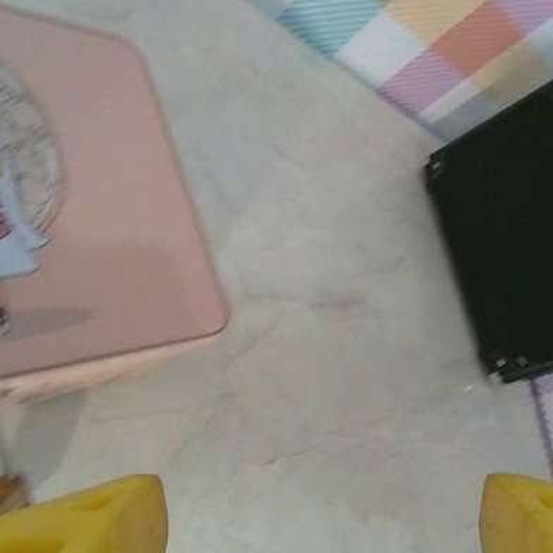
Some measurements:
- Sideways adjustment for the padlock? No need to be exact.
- left by 14 cm
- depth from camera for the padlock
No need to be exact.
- 24 cm
